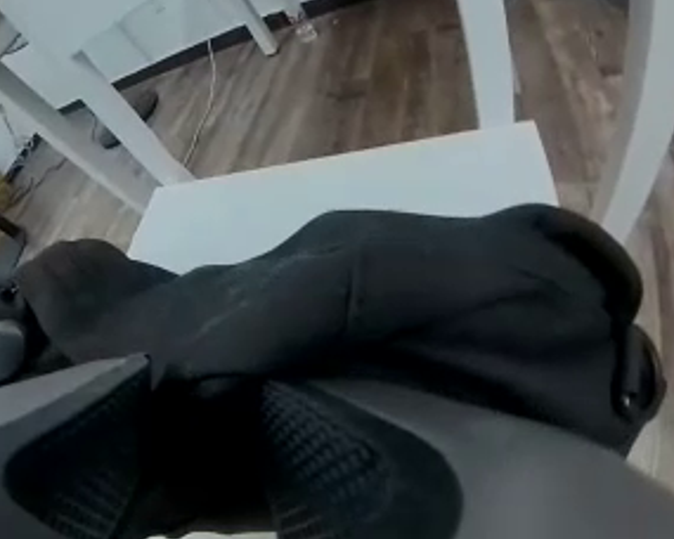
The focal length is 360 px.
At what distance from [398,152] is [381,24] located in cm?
112.9

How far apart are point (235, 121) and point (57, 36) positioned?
1.04m

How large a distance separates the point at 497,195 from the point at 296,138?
2.847 ft

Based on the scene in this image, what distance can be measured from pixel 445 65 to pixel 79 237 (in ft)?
4.97

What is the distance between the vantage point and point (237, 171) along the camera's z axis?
1055 millimetres

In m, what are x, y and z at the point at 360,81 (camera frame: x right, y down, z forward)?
(0.100, -0.558, 1.030)

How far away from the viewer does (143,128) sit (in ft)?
1.06

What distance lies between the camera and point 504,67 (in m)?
0.23

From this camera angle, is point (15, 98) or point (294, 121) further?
point (294, 121)

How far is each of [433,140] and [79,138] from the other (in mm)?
688

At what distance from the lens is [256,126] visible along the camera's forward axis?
112.0 cm

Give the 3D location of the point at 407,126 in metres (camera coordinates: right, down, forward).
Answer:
(0.194, -0.351, 0.902)

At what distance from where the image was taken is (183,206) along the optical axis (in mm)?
350

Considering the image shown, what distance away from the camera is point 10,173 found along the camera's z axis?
207.1 cm

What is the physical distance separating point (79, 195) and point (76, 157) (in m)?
1.11

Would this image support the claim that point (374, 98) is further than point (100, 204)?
No

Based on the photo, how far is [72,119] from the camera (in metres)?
2.07

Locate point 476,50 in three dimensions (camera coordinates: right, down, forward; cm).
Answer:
(10.7, -14.3, 23.0)

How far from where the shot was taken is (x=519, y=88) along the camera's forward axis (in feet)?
2.76

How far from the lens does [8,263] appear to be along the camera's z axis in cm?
141.0

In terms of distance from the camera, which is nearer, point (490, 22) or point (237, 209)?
point (490, 22)

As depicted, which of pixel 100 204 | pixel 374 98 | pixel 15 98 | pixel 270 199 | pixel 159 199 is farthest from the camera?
pixel 100 204

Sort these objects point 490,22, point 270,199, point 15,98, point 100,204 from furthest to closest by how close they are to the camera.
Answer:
point 100,204 > point 15,98 > point 270,199 > point 490,22
